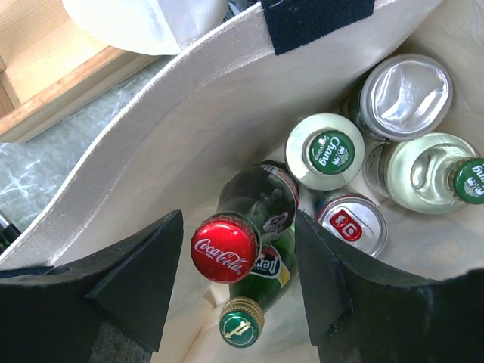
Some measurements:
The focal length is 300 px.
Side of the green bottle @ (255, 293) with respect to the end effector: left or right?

right

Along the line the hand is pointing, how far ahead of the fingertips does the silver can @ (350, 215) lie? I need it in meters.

0.038 meters

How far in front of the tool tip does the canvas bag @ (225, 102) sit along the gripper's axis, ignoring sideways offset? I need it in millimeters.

48 millimeters

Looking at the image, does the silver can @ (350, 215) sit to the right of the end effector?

yes

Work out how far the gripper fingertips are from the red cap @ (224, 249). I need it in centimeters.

3.4 centimeters

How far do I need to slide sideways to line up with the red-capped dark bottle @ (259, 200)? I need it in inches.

right: 0.5 inches

